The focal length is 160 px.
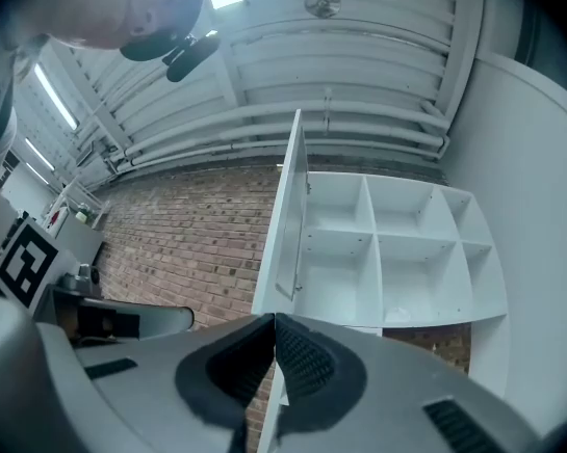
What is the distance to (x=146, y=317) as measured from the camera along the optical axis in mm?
91

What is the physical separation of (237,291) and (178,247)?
56.6 cm

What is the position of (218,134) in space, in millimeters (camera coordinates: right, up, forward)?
(-547, 809, 1204)

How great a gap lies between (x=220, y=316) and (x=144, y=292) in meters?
0.641

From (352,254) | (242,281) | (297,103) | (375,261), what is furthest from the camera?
(297,103)

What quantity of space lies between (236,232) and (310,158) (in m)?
0.881

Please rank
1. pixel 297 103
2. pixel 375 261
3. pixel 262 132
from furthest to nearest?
pixel 262 132
pixel 297 103
pixel 375 261

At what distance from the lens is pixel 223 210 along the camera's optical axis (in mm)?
1085

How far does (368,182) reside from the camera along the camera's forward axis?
2.322 ft

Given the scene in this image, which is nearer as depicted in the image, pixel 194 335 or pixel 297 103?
pixel 194 335

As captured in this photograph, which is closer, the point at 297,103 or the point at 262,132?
the point at 297,103

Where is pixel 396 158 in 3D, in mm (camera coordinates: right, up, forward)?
(1014, 620, 1198)

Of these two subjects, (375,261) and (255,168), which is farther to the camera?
(255,168)

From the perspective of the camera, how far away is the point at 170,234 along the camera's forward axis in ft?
3.385

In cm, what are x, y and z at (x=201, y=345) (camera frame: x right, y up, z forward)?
(-3.8, -5.5, 5.5)

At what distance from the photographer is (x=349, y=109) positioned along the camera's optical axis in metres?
0.917

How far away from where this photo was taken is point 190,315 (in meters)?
0.130

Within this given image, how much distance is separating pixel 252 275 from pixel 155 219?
107.2 cm

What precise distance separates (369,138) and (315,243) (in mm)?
1058

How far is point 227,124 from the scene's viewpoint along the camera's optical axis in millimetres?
1306

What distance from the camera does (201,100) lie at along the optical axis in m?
1.238

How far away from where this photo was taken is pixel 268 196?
3.610ft

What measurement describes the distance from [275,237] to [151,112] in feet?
7.602
